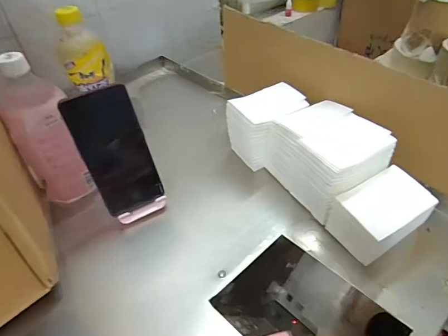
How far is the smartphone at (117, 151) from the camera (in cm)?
42.3
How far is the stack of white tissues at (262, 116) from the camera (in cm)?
52.6
